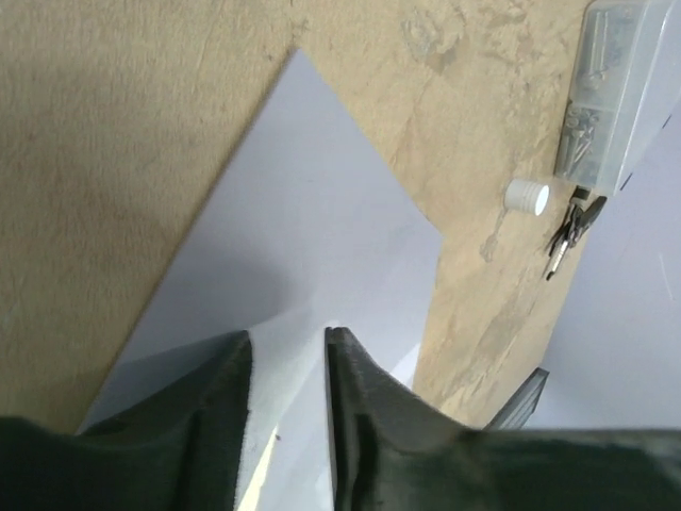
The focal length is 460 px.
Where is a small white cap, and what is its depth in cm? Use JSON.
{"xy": [525, 192], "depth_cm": 28.7}
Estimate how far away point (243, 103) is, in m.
0.118
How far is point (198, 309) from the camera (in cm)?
13.1
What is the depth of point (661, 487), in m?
0.031
